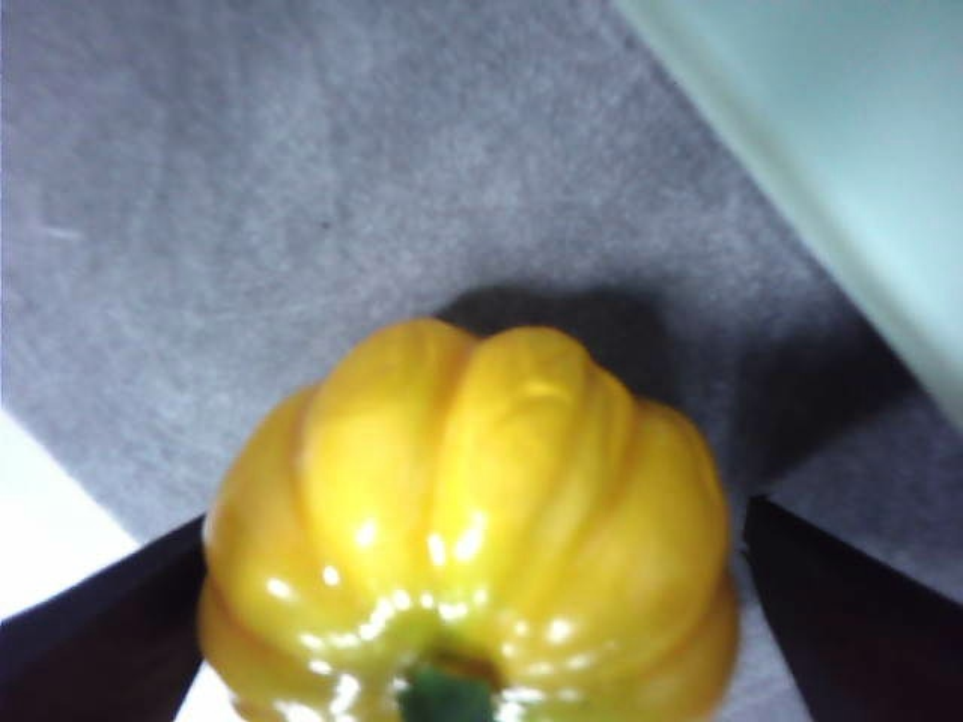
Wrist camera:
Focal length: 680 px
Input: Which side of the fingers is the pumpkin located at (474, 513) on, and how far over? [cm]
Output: 0.3 left
